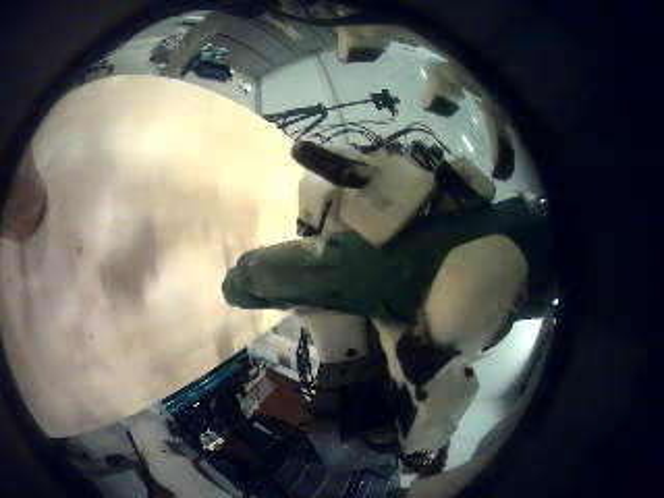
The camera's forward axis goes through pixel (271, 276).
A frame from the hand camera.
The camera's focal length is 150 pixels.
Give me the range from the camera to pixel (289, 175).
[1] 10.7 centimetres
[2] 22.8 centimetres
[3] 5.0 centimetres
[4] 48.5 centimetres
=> [4]
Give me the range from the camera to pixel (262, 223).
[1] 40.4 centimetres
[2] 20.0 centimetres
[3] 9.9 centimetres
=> [1]
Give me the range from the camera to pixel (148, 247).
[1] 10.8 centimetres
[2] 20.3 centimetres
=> [2]
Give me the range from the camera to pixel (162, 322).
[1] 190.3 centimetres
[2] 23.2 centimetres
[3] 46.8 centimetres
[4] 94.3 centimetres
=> [2]
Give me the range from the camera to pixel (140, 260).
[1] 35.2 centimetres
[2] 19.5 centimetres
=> [2]
